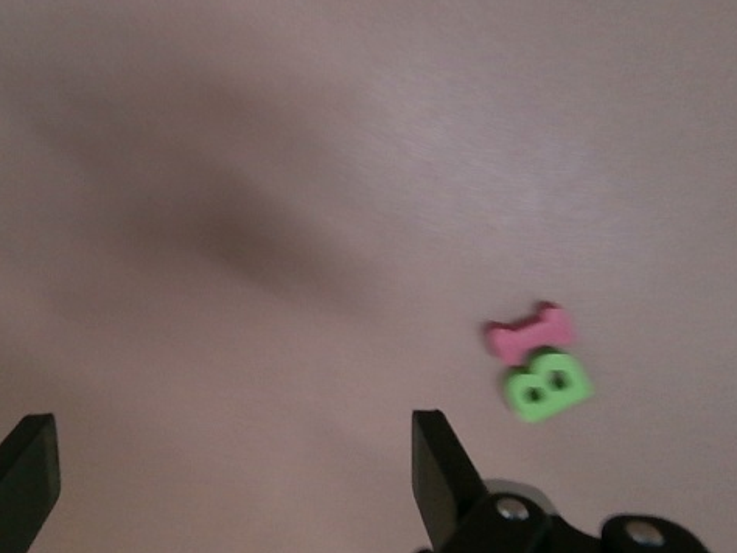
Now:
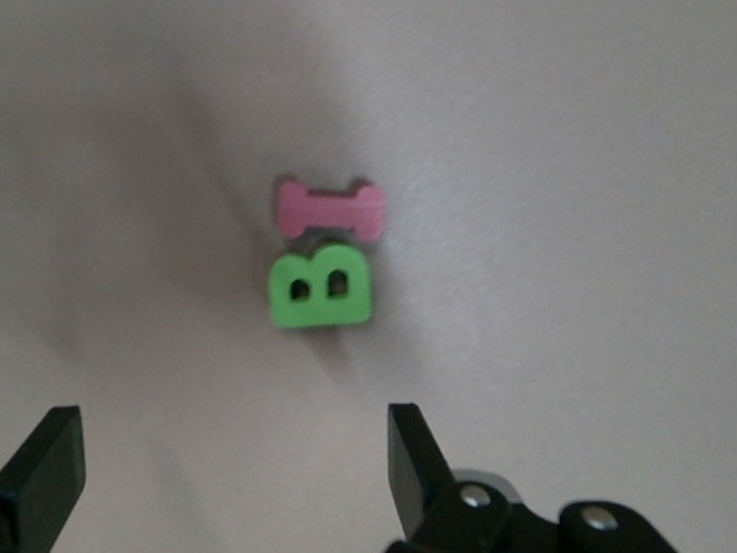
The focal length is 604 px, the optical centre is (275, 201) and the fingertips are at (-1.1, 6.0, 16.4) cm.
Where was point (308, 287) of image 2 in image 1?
[541, 389]
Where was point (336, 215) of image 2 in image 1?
[535, 336]
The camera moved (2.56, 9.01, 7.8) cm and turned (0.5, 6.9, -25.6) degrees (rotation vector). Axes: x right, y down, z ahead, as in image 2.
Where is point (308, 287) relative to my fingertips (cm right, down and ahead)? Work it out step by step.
Match in image 1: (541, 389)
Lens distortion: small
Without the rotation = (541, 389) rotated by (-0.5, -6.9, 25.6) degrees = (358, 466)
Parallax in y = 466 - 287 = 179 px
Pixels from centre = 466 - 201 = 265 px
Depth = (focal length * move down - pixels from centre * move ahead) / parallax = (604 * 9.01 - 265 * 7.8) / 179 = (5442.04 - 2067) / 179 = 3375.04 / 179 = 18.9 cm
Right of the camera = (x - centre x) * depth / focal length = (308 - 275) * 18.9 / 604 = 1.0 cm
Down from the camera = (y - centre y) * depth / focal length = (287 - 201) * 18.9 / 604 = 2.7 cm
From the fingertips = (right, down, depth) - fingertips = (1.0, 2.7, 18.9) - (-1.1, 6.0, 16.4) = (2.1, -3.3, 2.5) cm
Would closing now pinch that exact spot? no
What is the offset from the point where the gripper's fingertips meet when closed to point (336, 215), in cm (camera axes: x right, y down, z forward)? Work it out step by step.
Match in image 1: (535, 336)
Lens distortion: small
Without the rotation = (535, 336) rotated by (-0.5, -6.9, 25.6) degrees = (375, 417)
Parallax in y = 417 - 215 = 202 px
Pixels from centre = 417 - 201 = 216 px
Depth = (focal length * move down - pixels from centre * move ahead) / parallax = (604 * 9.01 - 216 * 7.8) / 202 = (5442.04 - 1684.8) / 202 = 3757.24 / 202 = 18.6 cm
Right of the camera = (x - centre x) * depth / focal length = (336 - 275) * 18.6 / 604 = 1.9 cm
Down from the camera = (y - centre y) * depth / focal length = (215 - 201) * 18.6 / 604 = 0.4 cm
From the fingertips = (right, down, depth) - fingertips = (1.9, 0.4, 18.6) - (-1.1, 6.0, 16.4) = (3.0, -5.6, 2.2) cm
Would closing now pinch that exact spot? no
